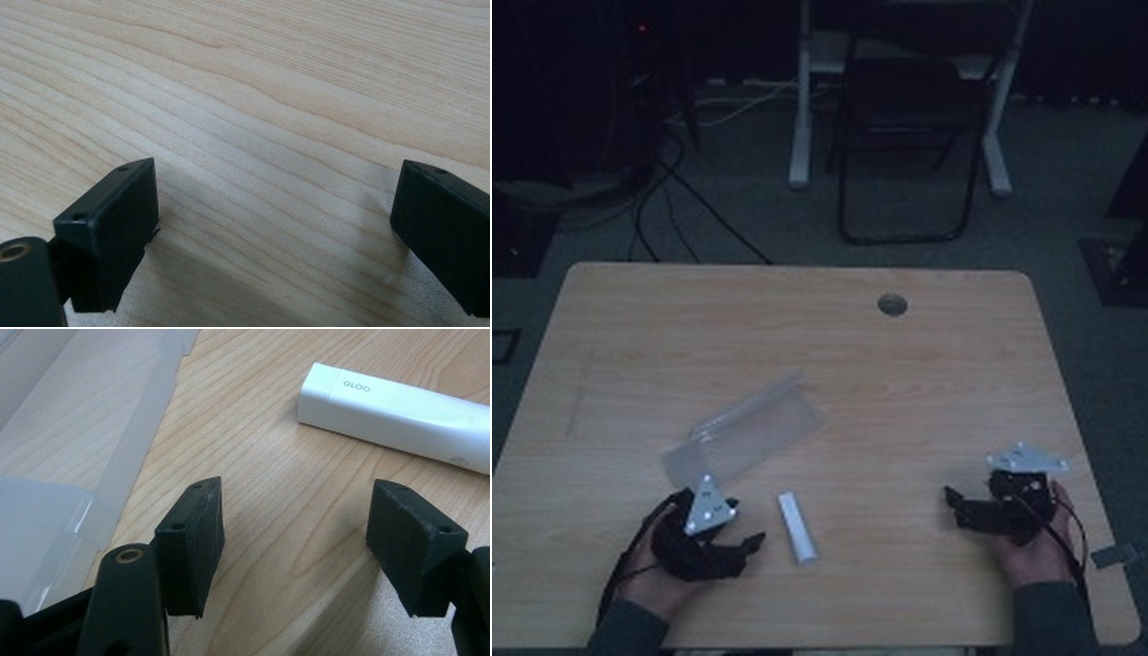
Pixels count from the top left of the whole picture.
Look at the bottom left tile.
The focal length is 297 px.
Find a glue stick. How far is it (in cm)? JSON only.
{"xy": [423, 420], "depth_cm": 11.1}
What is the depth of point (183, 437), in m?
0.129
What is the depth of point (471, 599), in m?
0.061
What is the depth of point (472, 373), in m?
0.151
